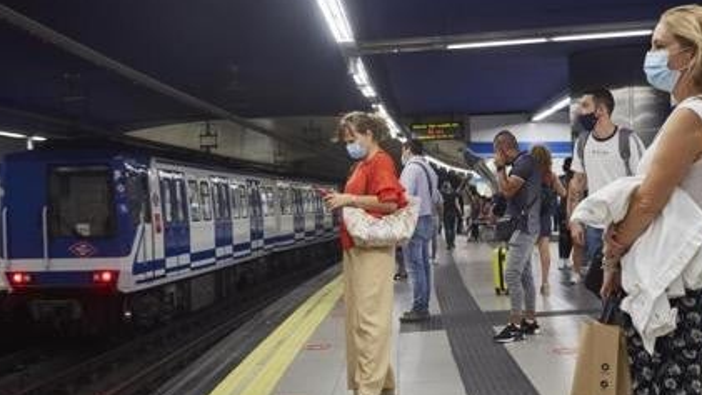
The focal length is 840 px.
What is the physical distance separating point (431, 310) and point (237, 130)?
2131cm

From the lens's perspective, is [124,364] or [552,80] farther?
[552,80]

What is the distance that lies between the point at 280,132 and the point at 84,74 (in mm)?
14032

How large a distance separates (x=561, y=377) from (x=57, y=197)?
6.82 meters

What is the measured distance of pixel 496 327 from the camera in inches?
305

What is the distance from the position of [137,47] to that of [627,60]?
8.20m

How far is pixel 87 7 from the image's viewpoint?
1155cm

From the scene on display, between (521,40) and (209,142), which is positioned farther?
(209,142)

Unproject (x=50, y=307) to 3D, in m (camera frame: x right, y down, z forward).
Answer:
(-3.55, 1.30, 10.15)

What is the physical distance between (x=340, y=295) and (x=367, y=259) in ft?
22.0

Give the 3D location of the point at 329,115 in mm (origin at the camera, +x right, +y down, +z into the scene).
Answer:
(-728, -2769, 28670)

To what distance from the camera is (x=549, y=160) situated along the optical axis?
794 cm

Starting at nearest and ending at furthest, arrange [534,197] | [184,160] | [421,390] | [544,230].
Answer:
[421,390], [534,197], [544,230], [184,160]

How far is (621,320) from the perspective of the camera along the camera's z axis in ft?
7.58

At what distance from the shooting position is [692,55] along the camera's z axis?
2.28 m

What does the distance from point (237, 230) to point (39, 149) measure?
16.7 feet

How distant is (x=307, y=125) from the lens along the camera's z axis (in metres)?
30.9

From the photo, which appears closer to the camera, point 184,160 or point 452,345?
point 452,345

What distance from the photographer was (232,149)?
101 ft

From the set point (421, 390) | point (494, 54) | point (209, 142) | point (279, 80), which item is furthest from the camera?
point (209, 142)

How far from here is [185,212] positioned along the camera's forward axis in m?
11.9

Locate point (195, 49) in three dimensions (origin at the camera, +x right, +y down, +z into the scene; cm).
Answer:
(-272, -260, 1494)

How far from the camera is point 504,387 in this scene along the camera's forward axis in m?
5.38
